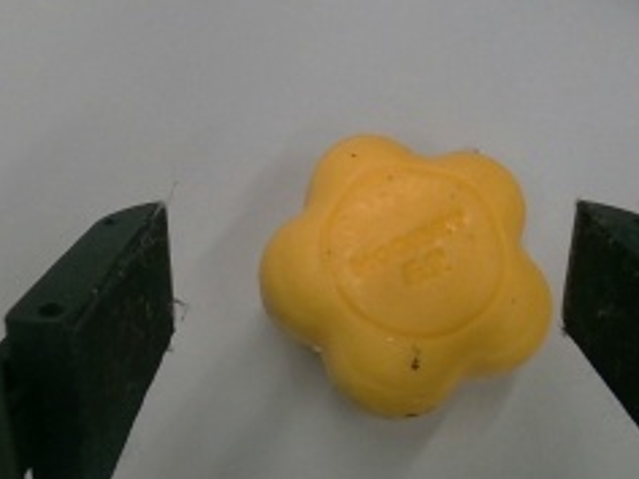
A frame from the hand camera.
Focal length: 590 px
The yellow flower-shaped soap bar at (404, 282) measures 5.8 centimetres across.
